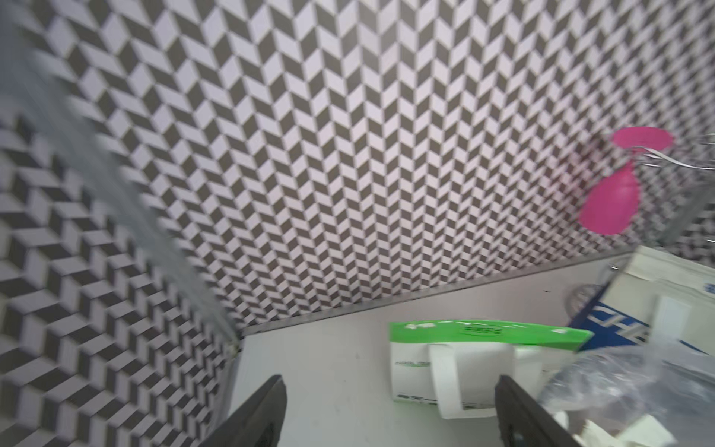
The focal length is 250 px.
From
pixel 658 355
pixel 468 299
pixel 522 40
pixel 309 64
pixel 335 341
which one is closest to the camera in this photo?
pixel 658 355

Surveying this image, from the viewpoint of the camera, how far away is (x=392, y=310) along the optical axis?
595mm

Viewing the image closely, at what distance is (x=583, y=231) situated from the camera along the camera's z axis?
0.63m

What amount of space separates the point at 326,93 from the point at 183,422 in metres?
0.54

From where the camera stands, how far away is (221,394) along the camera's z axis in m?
0.49

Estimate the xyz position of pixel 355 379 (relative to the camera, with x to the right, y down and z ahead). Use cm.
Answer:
(-4.8, 25.3, 48.5)

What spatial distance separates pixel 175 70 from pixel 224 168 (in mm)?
124

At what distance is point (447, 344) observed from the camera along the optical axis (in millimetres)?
267

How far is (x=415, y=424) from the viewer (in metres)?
0.42

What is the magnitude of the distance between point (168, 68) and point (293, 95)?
0.15 m

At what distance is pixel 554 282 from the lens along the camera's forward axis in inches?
24.68

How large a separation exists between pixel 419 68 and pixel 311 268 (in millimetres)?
401

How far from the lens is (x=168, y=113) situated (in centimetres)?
33.8

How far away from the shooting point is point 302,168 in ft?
1.36

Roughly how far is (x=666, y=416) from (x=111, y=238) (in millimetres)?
647

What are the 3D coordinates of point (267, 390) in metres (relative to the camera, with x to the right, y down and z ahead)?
(-0.037, 0.047, 0.083)

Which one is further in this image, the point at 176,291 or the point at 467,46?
the point at 176,291

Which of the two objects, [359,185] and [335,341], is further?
[335,341]

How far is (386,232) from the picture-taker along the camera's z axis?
525 millimetres

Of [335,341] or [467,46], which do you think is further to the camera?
[335,341]

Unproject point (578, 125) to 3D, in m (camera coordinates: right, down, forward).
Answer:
(0.360, -0.197, 0.454)

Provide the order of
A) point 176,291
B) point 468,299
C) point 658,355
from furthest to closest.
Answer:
point 468,299 > point 176,291 > point 658,355

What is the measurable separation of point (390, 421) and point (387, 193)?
37.5cm
